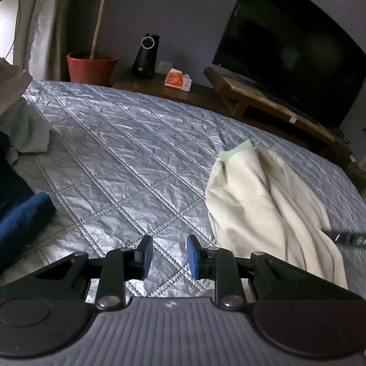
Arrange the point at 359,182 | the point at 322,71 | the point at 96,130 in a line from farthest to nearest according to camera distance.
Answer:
the point at 359,182, the point at 322,71, the point at 96,130

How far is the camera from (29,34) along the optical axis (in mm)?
665

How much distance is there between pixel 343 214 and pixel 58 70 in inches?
48.34

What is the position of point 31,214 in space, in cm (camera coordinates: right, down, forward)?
(-13.2, 2.8, 15.8)

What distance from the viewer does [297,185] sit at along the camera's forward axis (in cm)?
36.1

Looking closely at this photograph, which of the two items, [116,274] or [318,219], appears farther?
[318,219]

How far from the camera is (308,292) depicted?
2.34 inches

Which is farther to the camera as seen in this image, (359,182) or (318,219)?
(359,182)

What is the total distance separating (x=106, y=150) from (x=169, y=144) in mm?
99

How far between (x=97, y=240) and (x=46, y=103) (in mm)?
304

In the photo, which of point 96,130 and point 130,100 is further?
point 130,100

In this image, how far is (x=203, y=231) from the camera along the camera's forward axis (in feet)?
0.76

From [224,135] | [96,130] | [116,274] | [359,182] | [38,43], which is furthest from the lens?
[359,182]

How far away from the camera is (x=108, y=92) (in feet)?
1.42

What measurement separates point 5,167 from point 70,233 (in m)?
0.12

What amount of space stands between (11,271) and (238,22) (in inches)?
45.57

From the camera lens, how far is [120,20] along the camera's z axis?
35.64 inches

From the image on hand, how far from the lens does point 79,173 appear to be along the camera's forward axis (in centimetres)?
23.7

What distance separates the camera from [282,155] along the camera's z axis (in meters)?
0.47

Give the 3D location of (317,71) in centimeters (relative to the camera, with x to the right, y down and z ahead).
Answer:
(78.7, -64.7, 98.5)

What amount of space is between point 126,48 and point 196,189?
109.7 cm

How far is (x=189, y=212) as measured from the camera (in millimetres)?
245

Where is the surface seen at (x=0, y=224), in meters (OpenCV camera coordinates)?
(-0.159, 0.036, 0.141)
